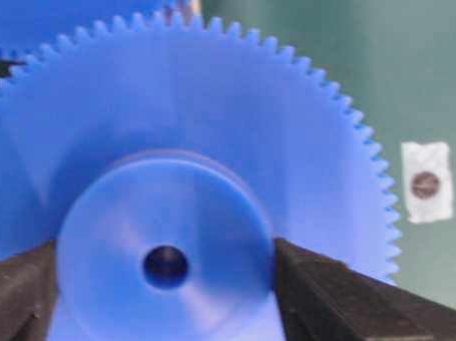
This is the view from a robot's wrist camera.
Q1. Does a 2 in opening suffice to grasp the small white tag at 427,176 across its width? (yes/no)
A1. Yes

